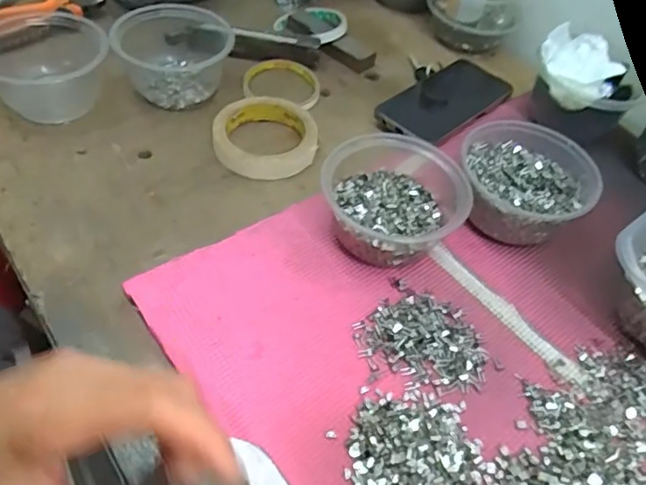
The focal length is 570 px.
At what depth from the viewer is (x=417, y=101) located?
750mm

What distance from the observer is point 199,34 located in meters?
0.621

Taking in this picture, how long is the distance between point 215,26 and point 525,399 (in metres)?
0.488

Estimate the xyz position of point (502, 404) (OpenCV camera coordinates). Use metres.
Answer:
(0.125, 0.112, 0.396)

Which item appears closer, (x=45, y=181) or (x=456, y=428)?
(x=456, y=428)

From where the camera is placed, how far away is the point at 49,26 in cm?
60.5

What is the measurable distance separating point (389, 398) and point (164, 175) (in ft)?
0.932

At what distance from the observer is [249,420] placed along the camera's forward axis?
0.370 metres

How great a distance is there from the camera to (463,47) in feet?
2.286

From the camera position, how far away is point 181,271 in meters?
0.438

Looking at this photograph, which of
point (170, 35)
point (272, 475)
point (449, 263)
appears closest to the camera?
point (272, 475)

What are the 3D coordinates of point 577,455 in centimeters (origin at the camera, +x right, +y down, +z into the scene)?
(16.6, 13.9, 37.1)

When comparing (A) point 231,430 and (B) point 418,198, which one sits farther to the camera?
(B) point 418,198

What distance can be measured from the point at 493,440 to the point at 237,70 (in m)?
0.443

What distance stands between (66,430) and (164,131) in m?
0.391

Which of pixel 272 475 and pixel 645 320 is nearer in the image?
pixel 272 475

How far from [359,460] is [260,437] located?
2.54 inches

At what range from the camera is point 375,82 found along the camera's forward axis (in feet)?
2.125

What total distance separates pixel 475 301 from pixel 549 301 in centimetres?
6.2

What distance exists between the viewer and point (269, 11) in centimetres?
73.0

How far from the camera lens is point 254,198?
50.8cm

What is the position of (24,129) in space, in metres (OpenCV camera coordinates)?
(-0.277, -0.105, 0.530)

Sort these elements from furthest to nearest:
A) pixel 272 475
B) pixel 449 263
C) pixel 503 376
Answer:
pixel 449 263 > pixel 503 376 > pixel 272 475
